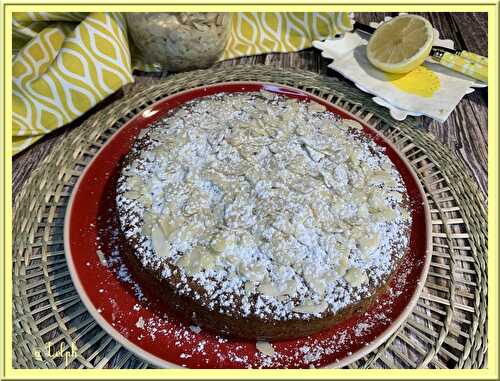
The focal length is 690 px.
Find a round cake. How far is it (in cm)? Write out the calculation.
Pixel: (262, 215)
Edge pixels: (118, 189), (408, 241)
Span in the image = sqrt((408 - 118)^2 + (241 - 189)^2) = 295 px
Real span: about 22.2 cm
Depth = focal length * real span / span in the image = 690 * 22.2 / 295 = 51.9 cm
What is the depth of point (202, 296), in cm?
49.4
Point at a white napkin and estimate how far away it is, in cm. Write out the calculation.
Pixel: (407, 86)
Edge pixels: (313, 44), (459, 100)
Span in the image = sqrt((459 - 313)^2 + (100 - 44)^2) = 156 px
Real span: about 15.5 cm
Depth = focal length * real span / span in the image = 690 * 15.5 / 156 = 68.6 cm
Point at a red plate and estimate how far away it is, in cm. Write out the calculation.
Pixel: (178, 334)
Edge pixels: (64, 241), (415, 301)
Span in the image = sqrt((415 - 64)^2 + (301 - 241)^2) = 356 px
Real span: about 26.8 cm
Depth = focal length * real span / span in the image = 690 * 26.8 / 356 = 51.9 cm
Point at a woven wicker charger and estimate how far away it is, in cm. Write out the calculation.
Pixel: (408, 346)
Edge pixels: (16, 238), (484, 242)
Span in the image = sqrt((484 - 16)^2 + (242 - 238)^2) = 468 px
Real span: about 37.9 cm
Depth = focal length * real span / span in the image = 690 * 37.9 / 468 = 55.9 cm
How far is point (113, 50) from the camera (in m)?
0.653
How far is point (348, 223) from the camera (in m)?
0.517
